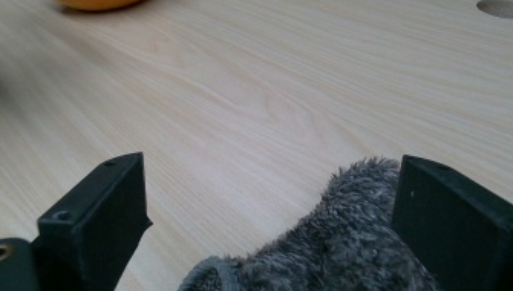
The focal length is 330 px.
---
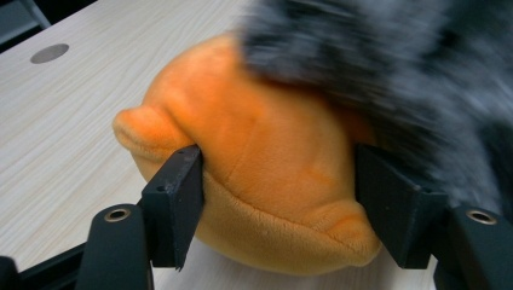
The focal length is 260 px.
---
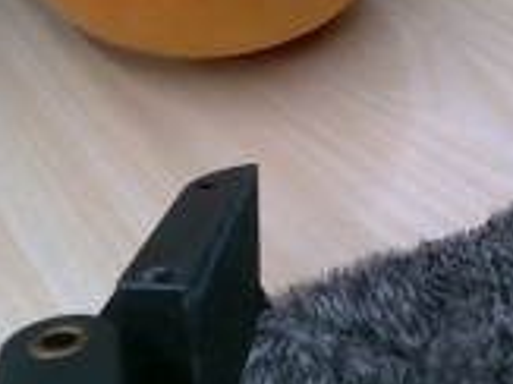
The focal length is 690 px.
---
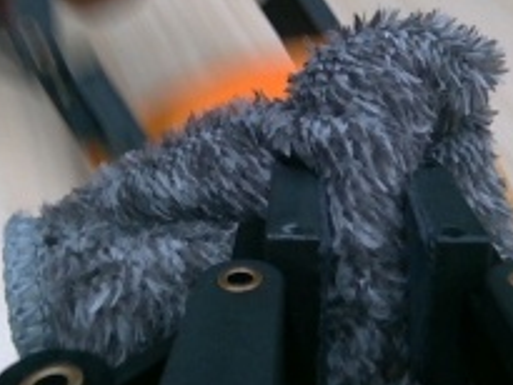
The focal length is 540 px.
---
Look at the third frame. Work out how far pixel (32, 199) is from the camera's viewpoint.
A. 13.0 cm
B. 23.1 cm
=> B
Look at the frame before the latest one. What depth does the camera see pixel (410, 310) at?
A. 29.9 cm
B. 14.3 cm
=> B
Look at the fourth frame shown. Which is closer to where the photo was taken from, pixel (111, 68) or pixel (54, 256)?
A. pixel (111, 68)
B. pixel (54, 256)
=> B
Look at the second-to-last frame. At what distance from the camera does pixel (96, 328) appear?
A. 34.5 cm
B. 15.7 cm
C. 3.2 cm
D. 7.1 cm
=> D
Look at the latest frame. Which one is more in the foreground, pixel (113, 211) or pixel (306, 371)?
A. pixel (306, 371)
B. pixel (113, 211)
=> A
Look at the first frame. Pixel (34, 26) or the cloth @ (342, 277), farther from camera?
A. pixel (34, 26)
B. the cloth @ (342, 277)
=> A
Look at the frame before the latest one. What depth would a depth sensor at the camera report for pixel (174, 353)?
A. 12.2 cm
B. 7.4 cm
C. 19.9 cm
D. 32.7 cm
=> B
